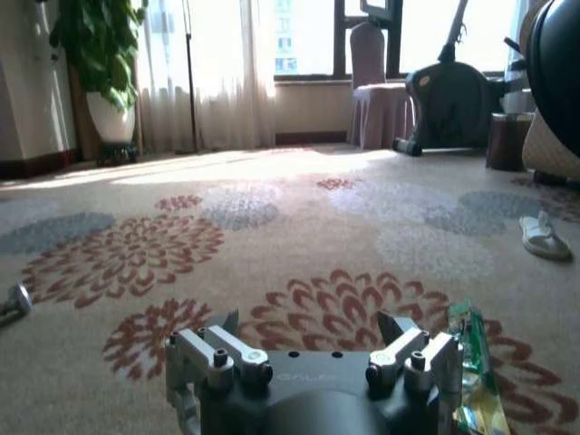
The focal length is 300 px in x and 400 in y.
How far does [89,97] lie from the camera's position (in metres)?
2.21

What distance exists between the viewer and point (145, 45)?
2.80 m

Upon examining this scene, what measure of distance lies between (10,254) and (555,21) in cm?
146.2

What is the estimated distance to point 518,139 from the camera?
1710 mm

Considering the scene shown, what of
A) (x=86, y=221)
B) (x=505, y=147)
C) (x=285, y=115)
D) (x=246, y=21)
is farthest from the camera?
(x=285, y=115)

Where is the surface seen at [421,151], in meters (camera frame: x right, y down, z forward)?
(1.024, -0.409, 2.345)

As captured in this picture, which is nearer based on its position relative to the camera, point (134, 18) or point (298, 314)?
point (298, 314)

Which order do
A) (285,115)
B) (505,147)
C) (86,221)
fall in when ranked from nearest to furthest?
(86,221) < (505,147) < (285,115)

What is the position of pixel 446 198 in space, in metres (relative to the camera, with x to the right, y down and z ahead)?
(0.691, -0.075, 1.328)

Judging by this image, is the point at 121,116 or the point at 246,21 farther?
the point at 246,21

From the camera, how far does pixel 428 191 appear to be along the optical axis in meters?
1.43

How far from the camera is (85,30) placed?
78.33 inches

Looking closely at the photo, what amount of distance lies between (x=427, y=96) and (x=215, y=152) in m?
1.92

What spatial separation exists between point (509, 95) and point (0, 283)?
318.1 cm

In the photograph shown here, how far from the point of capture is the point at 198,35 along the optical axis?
110.65 inches

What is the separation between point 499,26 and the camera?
3.29 metres

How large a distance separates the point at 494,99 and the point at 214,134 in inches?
99.49

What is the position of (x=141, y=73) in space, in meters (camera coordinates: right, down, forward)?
(-1.464, -1.059, 2.837)

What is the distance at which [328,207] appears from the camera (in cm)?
126.5

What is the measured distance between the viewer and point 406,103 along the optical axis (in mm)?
2658

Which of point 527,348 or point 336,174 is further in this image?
point 336,174

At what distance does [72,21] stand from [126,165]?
0.80 meters

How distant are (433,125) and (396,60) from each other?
111.2cm
